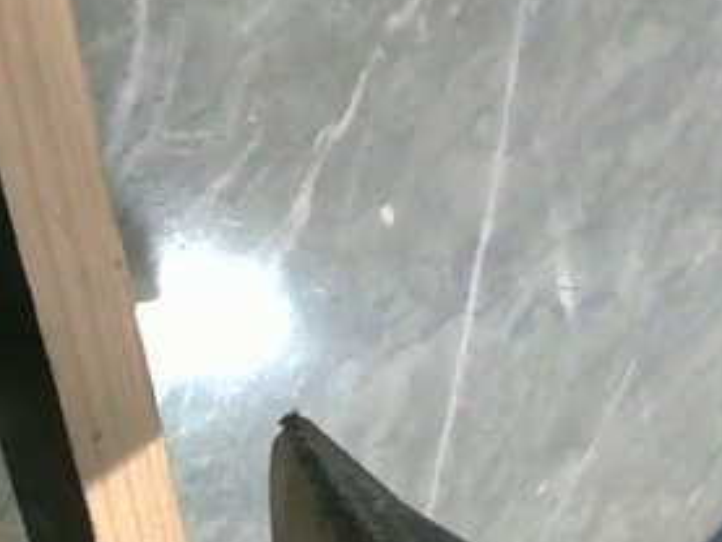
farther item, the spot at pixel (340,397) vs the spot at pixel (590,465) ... The spot at pixel (590,465)
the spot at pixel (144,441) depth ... 15 cm
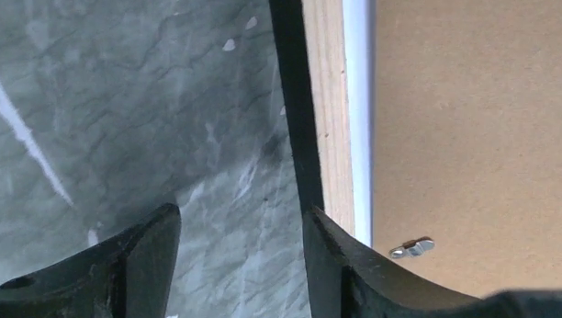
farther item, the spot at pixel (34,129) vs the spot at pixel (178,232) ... The spot at pixel (178,232)
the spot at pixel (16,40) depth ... 10 cm
